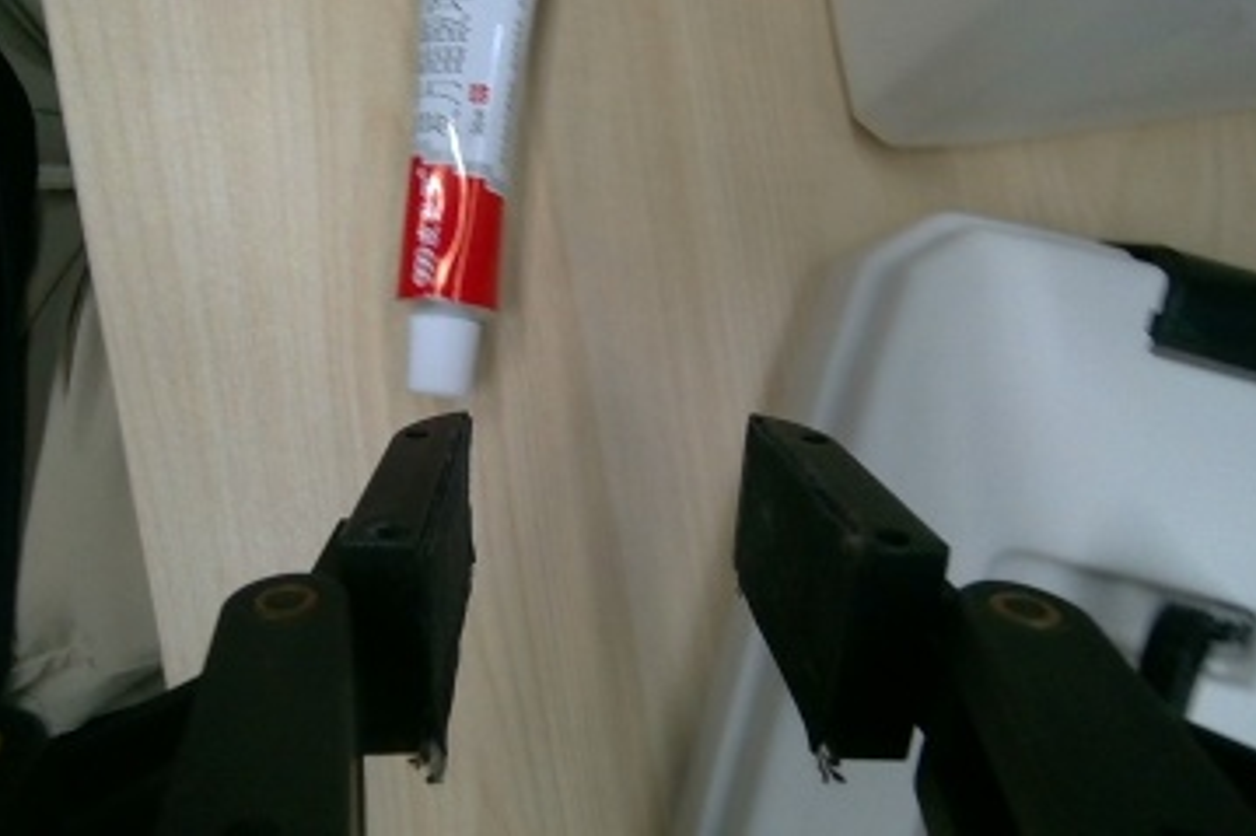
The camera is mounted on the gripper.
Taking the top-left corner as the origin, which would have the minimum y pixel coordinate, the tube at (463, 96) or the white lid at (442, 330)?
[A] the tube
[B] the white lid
A

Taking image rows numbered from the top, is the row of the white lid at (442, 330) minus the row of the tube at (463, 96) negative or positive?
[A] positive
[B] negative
A

